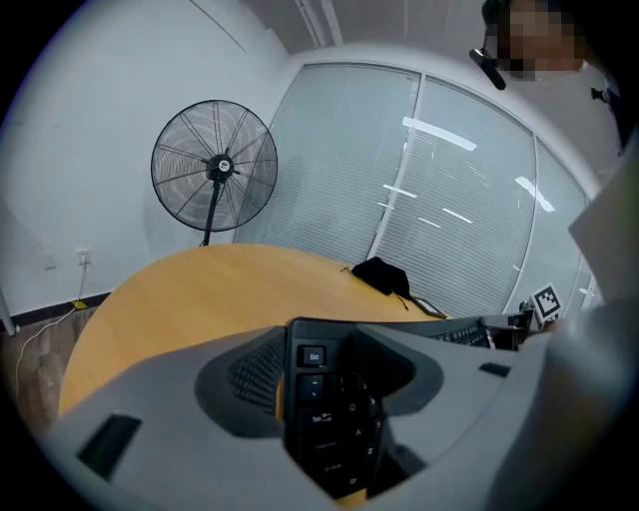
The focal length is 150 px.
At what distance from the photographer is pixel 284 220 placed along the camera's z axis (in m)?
1.05

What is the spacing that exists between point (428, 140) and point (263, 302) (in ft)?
4.02

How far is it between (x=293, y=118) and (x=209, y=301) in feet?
4.53

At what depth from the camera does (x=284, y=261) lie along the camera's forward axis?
19.59 inches

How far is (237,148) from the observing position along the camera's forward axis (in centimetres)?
73.3

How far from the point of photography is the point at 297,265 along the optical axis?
0.51 m

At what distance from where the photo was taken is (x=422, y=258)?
806mm

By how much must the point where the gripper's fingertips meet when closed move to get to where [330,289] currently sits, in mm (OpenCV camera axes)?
(21, 45, 310)

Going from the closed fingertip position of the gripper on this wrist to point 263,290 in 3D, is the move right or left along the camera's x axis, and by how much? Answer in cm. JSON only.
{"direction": "left", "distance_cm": 12.5}

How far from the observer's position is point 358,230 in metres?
0.91

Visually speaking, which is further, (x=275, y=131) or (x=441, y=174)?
(x=275, y=131)

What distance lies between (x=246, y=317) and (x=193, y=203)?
0.89m

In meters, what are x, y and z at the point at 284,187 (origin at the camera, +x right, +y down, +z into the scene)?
(-0.266, -0.498, 1.023)

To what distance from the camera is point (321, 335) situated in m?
0.09

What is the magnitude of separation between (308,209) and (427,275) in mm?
880

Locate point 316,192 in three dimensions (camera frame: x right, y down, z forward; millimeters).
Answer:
(-31, -424, 959)

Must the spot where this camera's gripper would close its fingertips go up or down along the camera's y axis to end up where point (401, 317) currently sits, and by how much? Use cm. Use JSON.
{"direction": "down", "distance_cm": 12.5}

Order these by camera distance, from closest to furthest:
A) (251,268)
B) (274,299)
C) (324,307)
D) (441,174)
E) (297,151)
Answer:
(274,299), (324,307), (251,268), (441,174), (297,151)

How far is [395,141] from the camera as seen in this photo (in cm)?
76.5

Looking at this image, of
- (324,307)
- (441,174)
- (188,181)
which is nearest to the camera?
(324,307)

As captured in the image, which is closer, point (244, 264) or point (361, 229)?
point (244, 264)

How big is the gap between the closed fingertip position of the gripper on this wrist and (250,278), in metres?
0.26

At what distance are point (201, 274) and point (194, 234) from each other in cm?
99.8

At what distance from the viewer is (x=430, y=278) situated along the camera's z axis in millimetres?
799

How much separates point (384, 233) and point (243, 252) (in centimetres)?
76.6

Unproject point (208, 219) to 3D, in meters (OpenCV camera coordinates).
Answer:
(-0.711, -0.231, 0.809)

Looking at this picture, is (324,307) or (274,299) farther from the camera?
(324,307)
